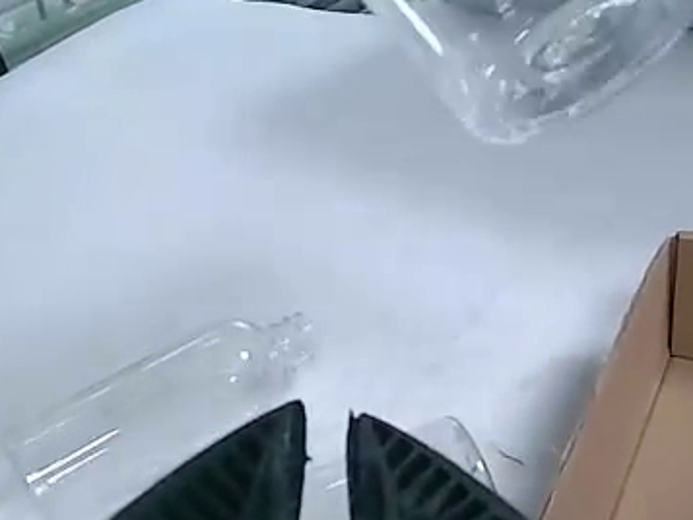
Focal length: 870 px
how far the uncapped bottle near [156, 400] from the box wall near [618, 385]
(Unit: meters)
Answer:
0.183 m
Tell me the distance between the camera and the spot at [538, 441]. (Unit: meters)
Answer:
0.288 m
How much further from the camera does the spot at [22, 68] appear to be than the uncapped bottle near [156, 400] (meters)?
Answer:
0.348 m
the depth at the box wall near [618, 385] (meters)?
Answer:
0.245 m
Is the spot at [88, 445] or is the spot at [245, 517] the farther one from the camera?
Answer:
the spot at [88, 445]
distance camera the spot at [156, 365]
(Unit: meters)
Answer:
0.363 m
distance from the spot at [538, 441] to the spot at [552, 280] (meters)?
Answer:
0.086 m
